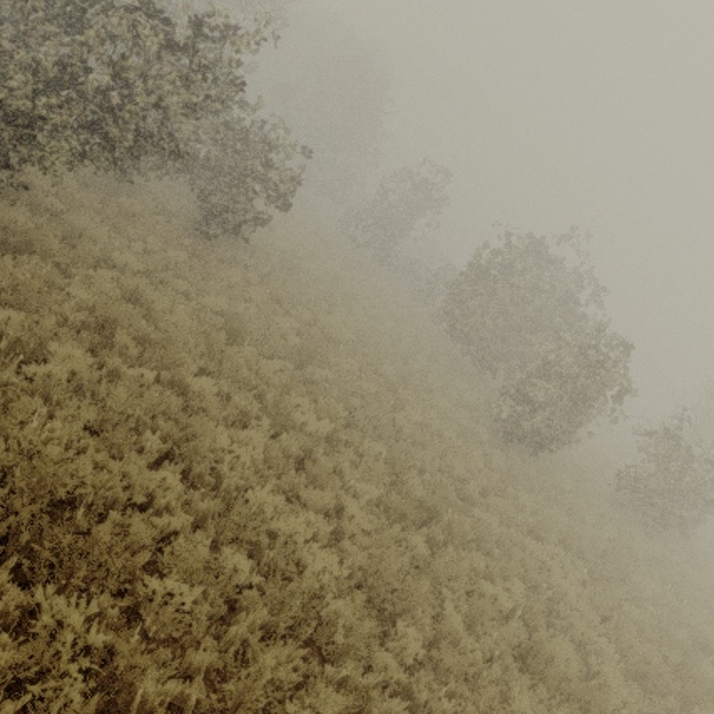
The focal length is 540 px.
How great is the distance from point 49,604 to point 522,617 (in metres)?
7.24

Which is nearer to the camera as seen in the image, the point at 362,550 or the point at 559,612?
the point at 362,550

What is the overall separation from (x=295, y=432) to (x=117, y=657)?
4958 mm

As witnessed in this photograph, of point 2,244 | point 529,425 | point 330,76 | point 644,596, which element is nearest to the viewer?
point 2,244

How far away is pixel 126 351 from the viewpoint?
27.0ft

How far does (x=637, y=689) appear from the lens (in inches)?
348

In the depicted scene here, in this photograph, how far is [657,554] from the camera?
15.5m

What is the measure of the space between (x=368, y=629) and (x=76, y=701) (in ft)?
9.76

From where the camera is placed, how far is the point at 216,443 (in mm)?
7491

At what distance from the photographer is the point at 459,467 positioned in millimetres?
11812

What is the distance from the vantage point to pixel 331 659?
581cm

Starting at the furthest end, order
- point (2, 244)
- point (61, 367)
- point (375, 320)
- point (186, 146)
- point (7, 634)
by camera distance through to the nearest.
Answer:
point (375, 320), point (186, 146), point (2, 244), point (61, 367), point (7, 634)

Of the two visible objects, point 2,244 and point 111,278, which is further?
point 111,278

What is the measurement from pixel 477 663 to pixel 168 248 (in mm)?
10733

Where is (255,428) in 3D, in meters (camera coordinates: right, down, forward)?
(-1.60, 1.09, 8.82)

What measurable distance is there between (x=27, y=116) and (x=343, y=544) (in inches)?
309

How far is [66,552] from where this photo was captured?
190 inches

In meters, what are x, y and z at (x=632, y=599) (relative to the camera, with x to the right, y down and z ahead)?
(5.94, 5.12, 11.78)

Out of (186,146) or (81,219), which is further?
(186,146)

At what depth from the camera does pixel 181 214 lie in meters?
16.1

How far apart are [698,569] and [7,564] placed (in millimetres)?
19875

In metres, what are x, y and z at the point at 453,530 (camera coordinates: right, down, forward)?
(1.68, 2.90, 9.41)

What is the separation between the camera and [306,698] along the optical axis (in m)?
5.45
